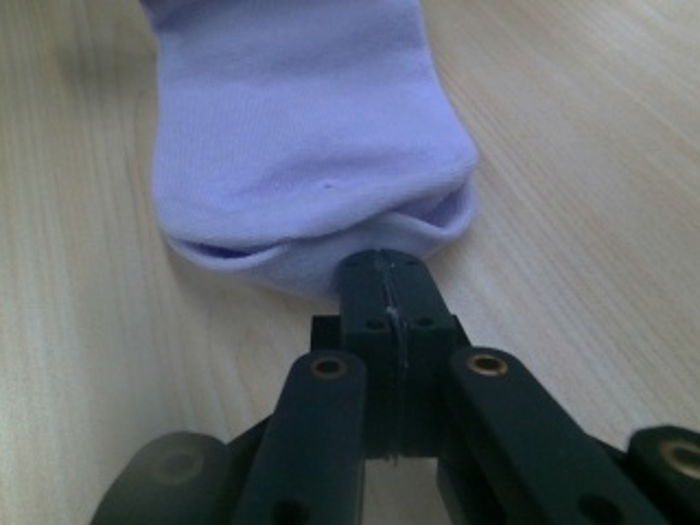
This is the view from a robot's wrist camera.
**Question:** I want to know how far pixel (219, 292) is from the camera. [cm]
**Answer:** ~12.0 cm

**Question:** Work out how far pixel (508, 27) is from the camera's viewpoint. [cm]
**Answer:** ~15.6 cm

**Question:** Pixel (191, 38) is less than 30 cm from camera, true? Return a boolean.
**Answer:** True

